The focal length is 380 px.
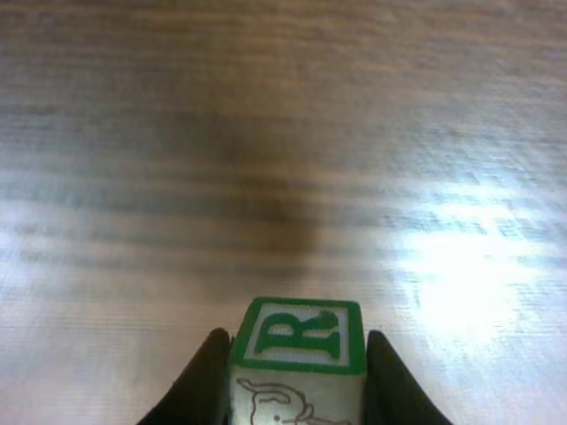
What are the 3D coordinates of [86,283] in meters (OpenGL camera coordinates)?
(-0.062, -0.022, -0.122)

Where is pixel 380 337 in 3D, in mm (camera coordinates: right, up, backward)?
(23, -29, -88)

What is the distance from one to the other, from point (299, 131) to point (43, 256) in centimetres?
8.5

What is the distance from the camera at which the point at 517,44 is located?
0.286ft

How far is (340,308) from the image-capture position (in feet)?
0.301

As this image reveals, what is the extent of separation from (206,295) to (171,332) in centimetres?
2.1

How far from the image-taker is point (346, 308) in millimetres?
92

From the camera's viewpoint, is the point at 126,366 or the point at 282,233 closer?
the point at 282,233

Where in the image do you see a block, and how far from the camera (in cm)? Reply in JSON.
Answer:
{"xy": [299, 337], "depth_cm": 8.3}

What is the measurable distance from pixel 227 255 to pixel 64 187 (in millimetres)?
48

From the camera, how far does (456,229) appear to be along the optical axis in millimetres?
113

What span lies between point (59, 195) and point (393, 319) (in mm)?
111

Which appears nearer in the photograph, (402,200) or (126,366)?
(402,200)

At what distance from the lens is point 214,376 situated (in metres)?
0.074

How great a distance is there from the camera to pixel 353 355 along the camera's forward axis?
0.079 m

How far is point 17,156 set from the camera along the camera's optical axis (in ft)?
0.329

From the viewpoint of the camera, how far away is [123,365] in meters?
0.142

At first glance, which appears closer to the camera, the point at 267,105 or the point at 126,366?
the point at 267,105
